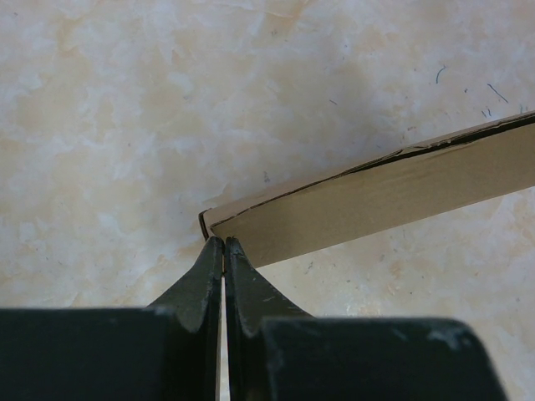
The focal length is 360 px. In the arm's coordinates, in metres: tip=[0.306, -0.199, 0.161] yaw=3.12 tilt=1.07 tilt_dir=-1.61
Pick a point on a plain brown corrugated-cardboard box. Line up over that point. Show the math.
Plain brown corrugated-cardboard box: pixel (503, 156)
Going straight down, the gripper lands at: (219, 260)
Offset right in the image ≈ 0.125 m
Offset up in the image ≈ 0.041 m
Image right, in the arm's axes = (cos(yaw), sin(yaw)) = (cos(3.12), sin(3.12)) = (-1.000, 0.022)
Image up, in the arm's axes = (-sin(yaw), cos(yaw)) = (-0.022, -1.000)
Move = offset right × image right + offset up × image up = 0.125 × (-1.000, 0.022) + 0.041 × (-0.022, -1.000) = (-0.126, -0.038) m
Target = tip + move = (0.306, -0.199) + (-0.126, -0.038) = (0.180, -0.237) m
Distance to move = √((-0.126)² + (-0.038)²) = 0.132 m
Lined up to begin with (within 0.02 m)? 0.132 ≥ 0.02, so no
